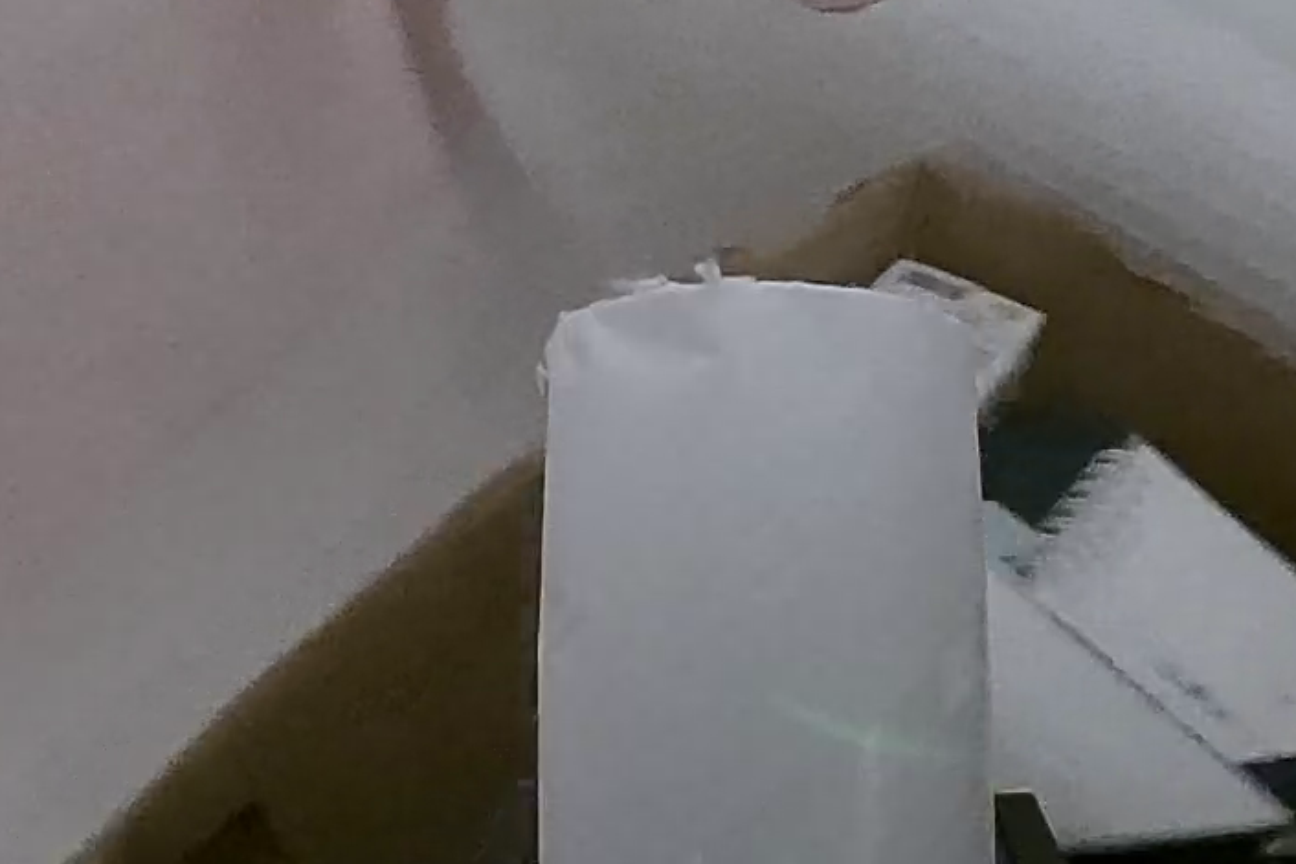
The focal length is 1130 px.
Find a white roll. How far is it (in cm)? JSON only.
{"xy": [766, 848], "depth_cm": 9.5}
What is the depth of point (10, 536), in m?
0.347
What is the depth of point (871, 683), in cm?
9.9
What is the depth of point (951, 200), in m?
0.328
